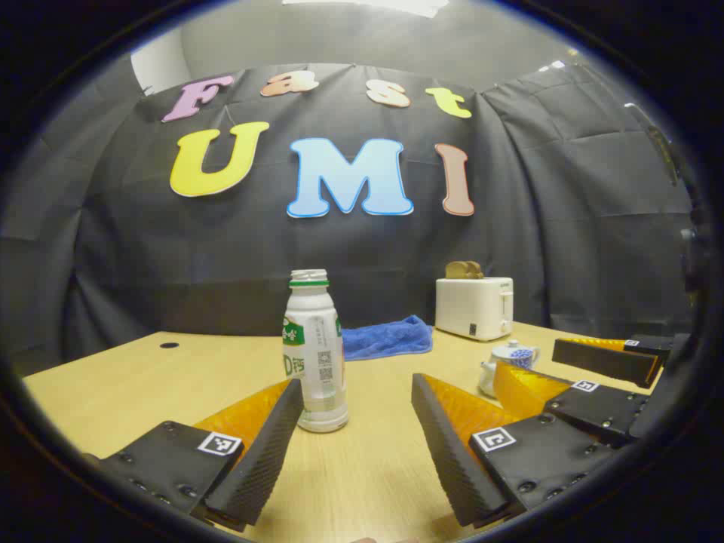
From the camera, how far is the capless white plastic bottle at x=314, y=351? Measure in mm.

206 mm.

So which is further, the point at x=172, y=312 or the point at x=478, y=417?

The point at x=172, y=312.

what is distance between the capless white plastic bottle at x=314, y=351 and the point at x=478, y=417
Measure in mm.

162 mm.

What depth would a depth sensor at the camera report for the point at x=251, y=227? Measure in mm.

629 mm.

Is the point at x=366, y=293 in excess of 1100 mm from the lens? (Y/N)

N.

